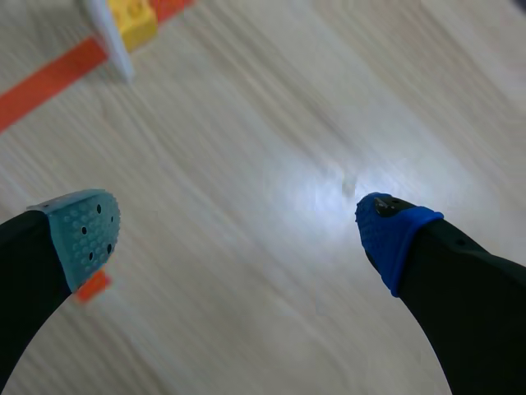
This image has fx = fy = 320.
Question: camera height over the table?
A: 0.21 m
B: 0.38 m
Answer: A: 0.21 m

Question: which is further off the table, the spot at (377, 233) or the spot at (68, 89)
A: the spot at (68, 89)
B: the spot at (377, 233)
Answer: B: the spot at (377, 233)

